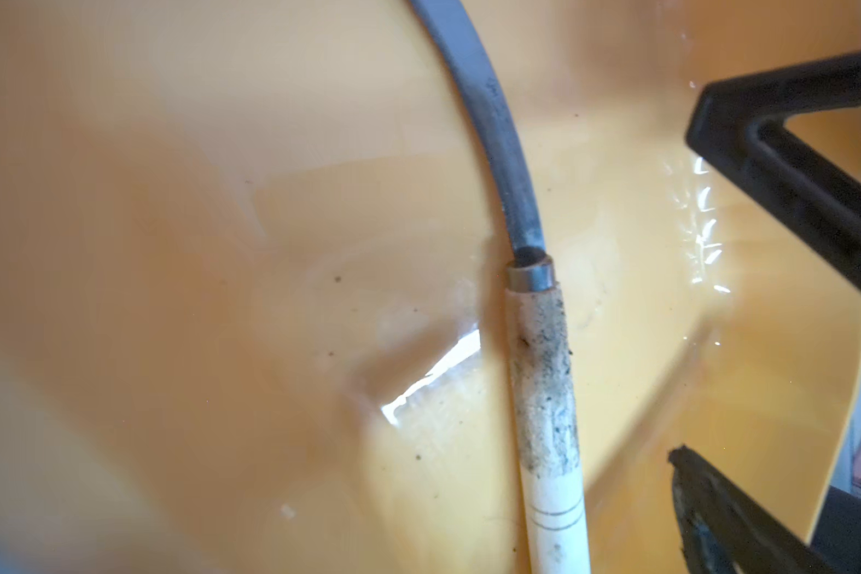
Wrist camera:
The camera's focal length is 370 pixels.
Query: In the camera's picture, would you move the gripper up or down to point at the wood-handled sickle @ (556, 473)?
Result: Down.
Query: Identify whether the wood-handled sickle @ (556, 473) is left or right of the gripper in the image.
Result: Right.
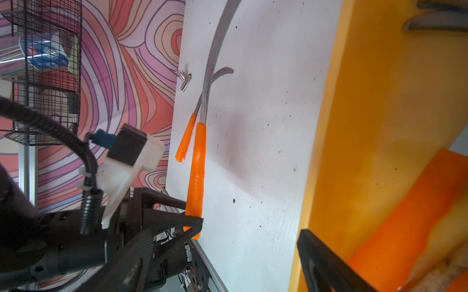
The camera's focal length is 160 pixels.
Query: In the camera's picture, would you move the gripper up or down to point at the orange-handled sickle @ (226, 70)?
Result: Up.
